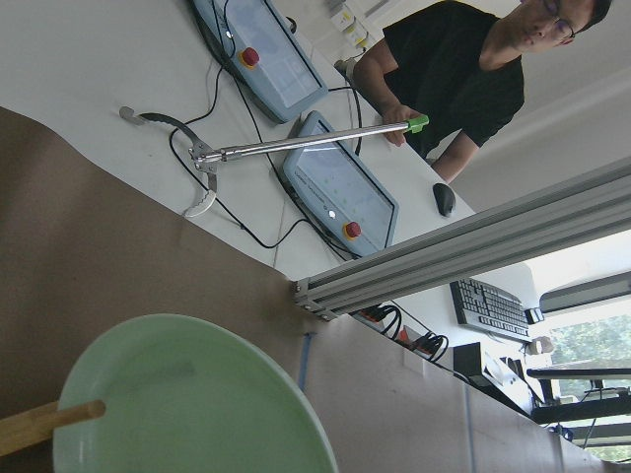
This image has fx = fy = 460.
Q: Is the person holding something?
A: Yes, a grabber tool
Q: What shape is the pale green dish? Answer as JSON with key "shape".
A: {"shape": "round"}
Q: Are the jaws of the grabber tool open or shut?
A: Open
Q: I need to know: is the operator seen at <473, 68> nearer the camera than pixel <528, 390> is? Return a boolean.
A: false
